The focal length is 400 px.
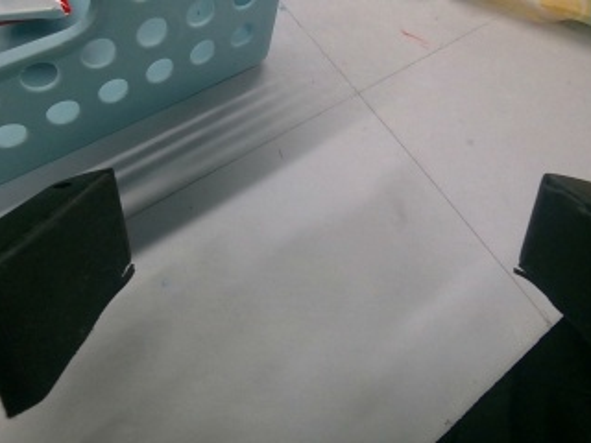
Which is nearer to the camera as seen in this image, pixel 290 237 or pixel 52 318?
pixel 52 318

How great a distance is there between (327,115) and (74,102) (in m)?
0.09

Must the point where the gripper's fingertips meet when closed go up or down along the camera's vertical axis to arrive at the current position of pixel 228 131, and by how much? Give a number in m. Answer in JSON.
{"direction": "up", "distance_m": 0.028}

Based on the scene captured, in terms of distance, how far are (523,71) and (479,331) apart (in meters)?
0.12

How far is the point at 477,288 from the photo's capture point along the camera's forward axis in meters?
0.14

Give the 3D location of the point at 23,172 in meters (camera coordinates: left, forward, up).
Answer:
(0.085, 0.125, 0.015)

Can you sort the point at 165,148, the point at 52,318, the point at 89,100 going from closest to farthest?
the point at 52,318 < the point at 89,100 < the point at 165,148

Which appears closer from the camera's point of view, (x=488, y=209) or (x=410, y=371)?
(x=410, y=371)

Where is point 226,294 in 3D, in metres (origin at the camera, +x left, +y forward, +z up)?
(0.021, 0.124, -0.022)

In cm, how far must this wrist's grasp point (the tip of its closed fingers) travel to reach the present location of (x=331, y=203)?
3.3

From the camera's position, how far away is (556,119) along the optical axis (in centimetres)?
16.8

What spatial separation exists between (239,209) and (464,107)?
10.2 centimetres

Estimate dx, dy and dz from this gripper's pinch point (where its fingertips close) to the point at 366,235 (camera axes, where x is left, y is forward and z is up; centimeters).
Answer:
(-1.9, 3.0, -0.9)

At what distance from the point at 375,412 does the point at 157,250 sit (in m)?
0.08

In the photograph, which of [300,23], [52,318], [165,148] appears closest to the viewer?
[52,318]

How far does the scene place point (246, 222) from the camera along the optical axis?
13.3cm

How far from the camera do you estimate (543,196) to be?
0.251ft

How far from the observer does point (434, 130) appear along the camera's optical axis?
0.16 meters

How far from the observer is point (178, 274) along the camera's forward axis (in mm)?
124

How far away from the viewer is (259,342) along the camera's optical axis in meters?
0.12

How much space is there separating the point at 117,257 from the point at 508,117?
0.16 meters

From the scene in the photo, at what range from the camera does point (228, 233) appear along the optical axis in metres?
0.13

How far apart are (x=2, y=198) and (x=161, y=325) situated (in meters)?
0.06

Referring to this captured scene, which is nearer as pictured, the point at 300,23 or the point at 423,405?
the point at 423,405

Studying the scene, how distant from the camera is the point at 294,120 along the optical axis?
0.491ft

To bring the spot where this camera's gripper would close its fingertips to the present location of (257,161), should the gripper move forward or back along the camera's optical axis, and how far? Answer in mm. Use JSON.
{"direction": "forward", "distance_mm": 34}

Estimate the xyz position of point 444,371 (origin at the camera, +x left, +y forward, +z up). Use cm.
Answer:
(-4.6, 12.4, -4.7)
